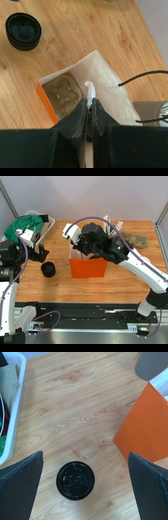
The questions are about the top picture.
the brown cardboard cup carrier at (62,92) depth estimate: 0.459 m
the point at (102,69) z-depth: 0.281 m
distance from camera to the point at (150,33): 0.654 m
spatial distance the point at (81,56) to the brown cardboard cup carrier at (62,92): 0.158 m
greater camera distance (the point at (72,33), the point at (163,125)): the point at (72,33)
